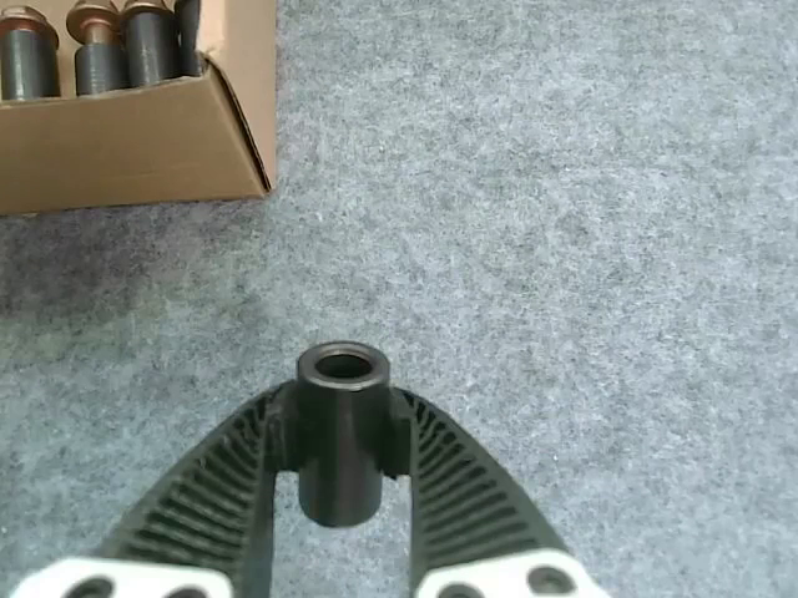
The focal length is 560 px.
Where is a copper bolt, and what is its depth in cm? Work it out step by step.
Pixel: (92, 19)
Edges: (66, 22), (119, 22)
Apparent span = 119 - 66 = 53 px
Physical span: about 1.7 cm
Depth = focal length * physical span / apparent span = 560 * 1.7 / 53 = 18.0 cm
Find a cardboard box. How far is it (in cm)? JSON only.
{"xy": [181, 140], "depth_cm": 16.2}
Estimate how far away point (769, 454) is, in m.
0.172
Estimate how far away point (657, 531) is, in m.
0.166
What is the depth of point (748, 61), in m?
0.220
